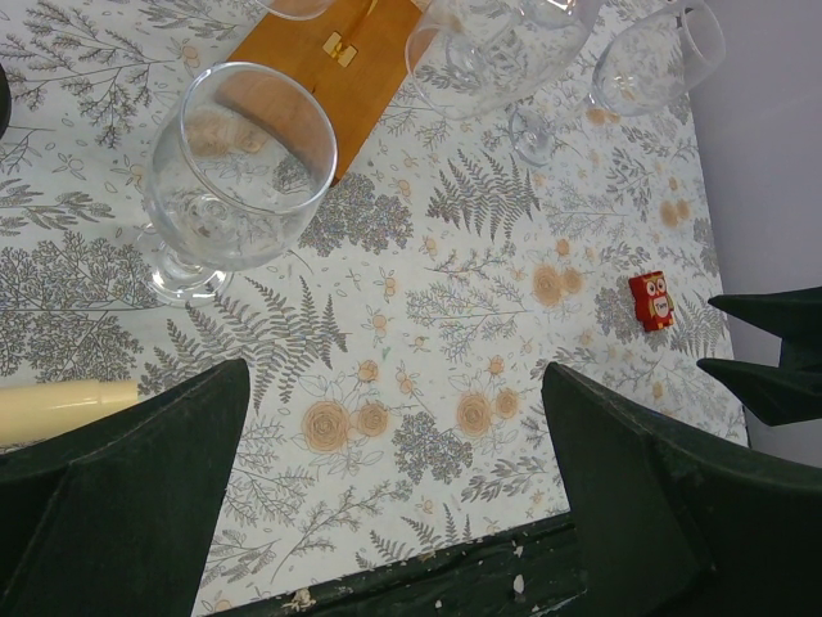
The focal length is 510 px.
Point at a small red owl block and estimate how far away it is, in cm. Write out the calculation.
Location: (649, 288)
Opposite edges: (646, 274), (659, 327)
Span in the image = sqrt((659 - 646)^2 + (327 - 274)^2) = 55 px
Physical span: about 6.7 cm
Depth = focal length * physical span / span in the image = 510 * 6.7 / 55 = 62.1 cm
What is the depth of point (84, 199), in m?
0.332
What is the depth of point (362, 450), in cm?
40.6
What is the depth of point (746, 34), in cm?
76.8
